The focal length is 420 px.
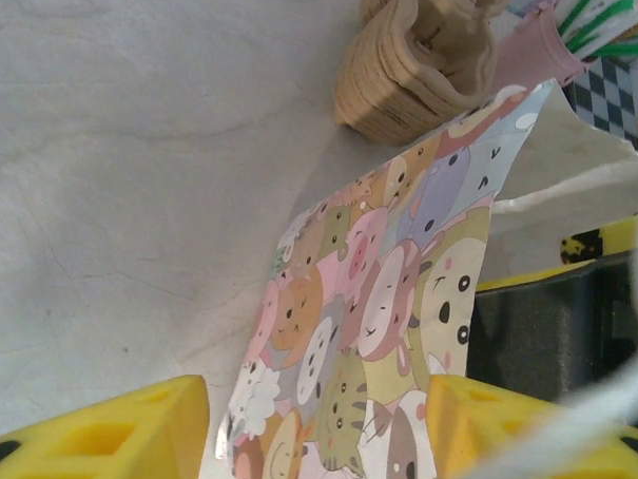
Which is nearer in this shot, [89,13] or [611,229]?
[611,229]

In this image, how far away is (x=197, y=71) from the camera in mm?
389

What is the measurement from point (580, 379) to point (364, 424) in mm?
90

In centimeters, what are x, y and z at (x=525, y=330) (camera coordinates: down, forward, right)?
(2.5, 11.3, 5.7)

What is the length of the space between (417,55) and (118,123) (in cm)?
27.4

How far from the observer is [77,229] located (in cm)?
31.4

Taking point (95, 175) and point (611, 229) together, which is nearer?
point (611, 229)

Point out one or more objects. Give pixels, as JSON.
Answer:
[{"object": "blurred white handle cord", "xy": [573, 409]}]

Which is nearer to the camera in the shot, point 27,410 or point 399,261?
point 399,261

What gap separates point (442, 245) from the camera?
16.7 cm

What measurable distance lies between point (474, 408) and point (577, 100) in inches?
27.15

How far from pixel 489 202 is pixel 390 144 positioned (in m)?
0.280

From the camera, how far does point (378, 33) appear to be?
0.344 meters

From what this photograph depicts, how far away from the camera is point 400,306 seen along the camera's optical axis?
0.174 m

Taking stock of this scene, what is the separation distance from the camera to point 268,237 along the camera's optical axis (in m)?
0.386

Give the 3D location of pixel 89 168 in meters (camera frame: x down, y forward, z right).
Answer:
(-0.057, 0.327, -0.184)

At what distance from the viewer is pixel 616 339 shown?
0.105 m

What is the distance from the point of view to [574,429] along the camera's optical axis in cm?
6.7
